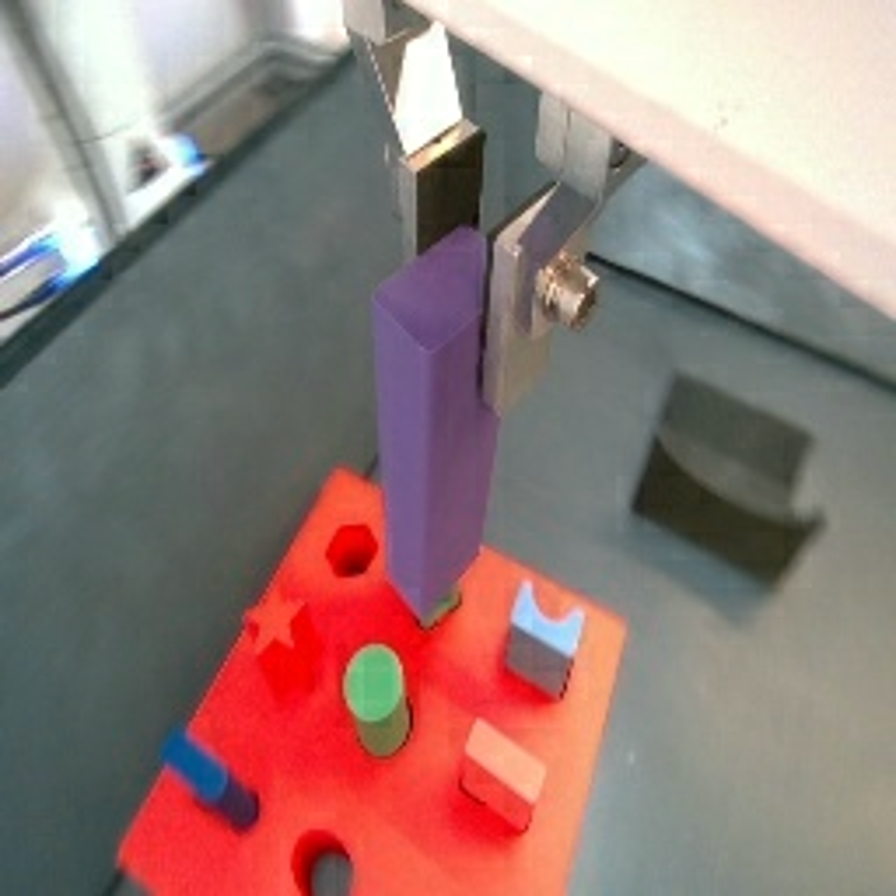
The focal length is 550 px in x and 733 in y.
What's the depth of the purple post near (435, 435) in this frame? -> ~148 millimetres
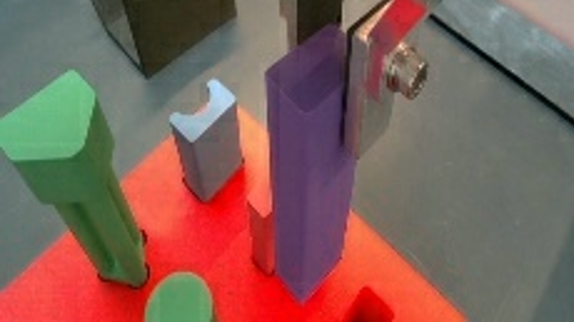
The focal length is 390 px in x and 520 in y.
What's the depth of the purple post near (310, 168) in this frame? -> ~141 millimetres
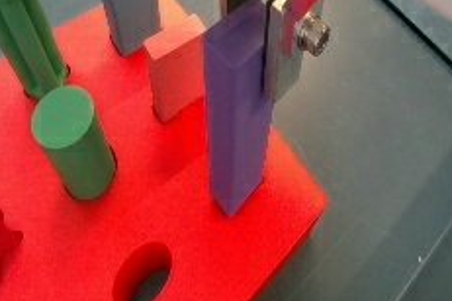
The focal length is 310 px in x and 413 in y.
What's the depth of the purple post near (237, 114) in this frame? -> ~143 millimetres
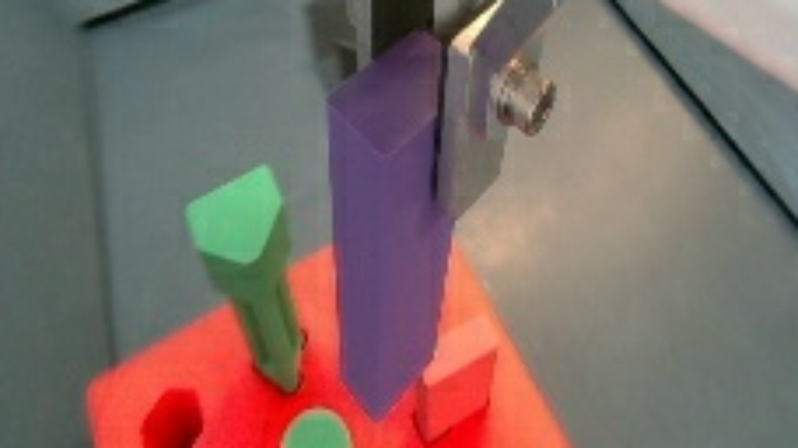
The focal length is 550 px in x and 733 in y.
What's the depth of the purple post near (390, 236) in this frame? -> ~143 millimetres
